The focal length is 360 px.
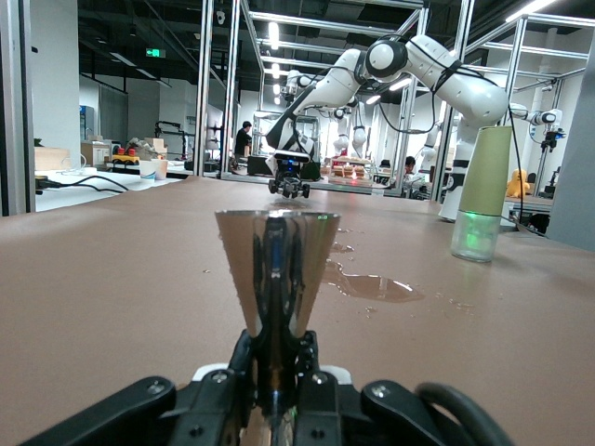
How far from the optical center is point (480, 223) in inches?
24.53

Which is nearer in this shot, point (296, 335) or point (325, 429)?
point (325, 429)

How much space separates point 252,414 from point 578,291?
553 millimetres

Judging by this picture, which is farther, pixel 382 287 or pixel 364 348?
pixel 382 287

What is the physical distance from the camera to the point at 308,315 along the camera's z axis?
0.396ft

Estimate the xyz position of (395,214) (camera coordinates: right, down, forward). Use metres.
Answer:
(0.304, -0.041, 1.150)

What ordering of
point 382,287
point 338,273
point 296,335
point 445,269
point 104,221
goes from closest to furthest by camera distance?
point 296,335, point 382,287, point 338,273, point 445,269, point 104,221

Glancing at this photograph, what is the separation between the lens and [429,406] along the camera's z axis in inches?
4.08

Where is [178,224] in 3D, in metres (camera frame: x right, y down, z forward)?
(-0.232, -0.005, 0.682)

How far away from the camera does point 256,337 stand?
0.402 feet

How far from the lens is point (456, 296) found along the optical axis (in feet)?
1.44

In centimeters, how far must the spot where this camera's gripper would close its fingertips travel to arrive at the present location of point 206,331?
15.0

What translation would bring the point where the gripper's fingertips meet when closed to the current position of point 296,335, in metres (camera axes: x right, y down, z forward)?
(0.009, -0.026, -0.043)

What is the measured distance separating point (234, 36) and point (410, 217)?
172.4 cm

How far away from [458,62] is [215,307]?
3.368ft

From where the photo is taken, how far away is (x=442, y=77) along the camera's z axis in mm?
1042

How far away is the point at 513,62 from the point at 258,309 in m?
2.83

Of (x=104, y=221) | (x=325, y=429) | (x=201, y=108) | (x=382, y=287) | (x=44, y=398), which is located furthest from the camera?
(x=201, y=108)

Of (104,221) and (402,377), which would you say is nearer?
(402,377)

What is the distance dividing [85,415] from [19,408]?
0.14 metres

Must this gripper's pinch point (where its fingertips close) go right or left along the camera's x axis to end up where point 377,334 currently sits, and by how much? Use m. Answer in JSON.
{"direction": "right", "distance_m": 0.079}

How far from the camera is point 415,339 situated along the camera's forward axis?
0.32 metres

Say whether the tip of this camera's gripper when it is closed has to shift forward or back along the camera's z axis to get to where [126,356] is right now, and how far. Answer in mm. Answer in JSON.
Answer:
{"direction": "forward", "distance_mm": 85}

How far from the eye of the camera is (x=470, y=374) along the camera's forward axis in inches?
10.65

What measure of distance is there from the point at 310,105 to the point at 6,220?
33.11 inches

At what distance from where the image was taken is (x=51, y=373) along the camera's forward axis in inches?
8.75

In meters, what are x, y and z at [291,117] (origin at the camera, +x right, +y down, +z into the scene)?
(-0.027, -0.335, 1.103)
